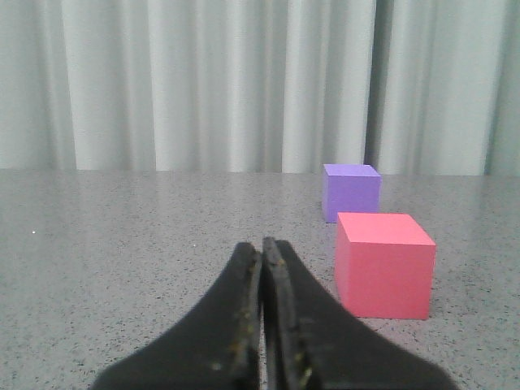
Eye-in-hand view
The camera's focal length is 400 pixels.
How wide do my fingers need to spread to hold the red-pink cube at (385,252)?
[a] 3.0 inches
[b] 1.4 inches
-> a
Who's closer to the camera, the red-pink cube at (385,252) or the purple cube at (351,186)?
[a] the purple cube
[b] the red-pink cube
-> b
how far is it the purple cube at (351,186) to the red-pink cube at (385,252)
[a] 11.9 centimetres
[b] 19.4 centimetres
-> b
